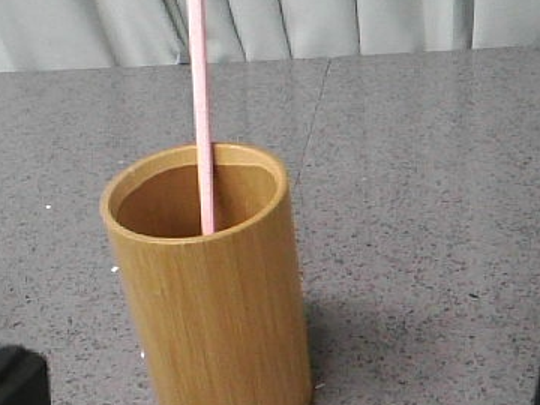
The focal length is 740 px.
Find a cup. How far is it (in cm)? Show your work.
Pixel: (213, 299)
Endpoints: (135, 324), (299, 276)
Size in the image = sqrt((299 - 135)^2 + (324 - 276)^2) = 171 px
True size ≈ 7.6 cm
Distance = focal length * true size / size in the image = 740 * 7.6 / 171 = 32.9 cm
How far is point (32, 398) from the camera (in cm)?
10.9
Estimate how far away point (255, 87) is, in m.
0.713
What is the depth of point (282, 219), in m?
0.310
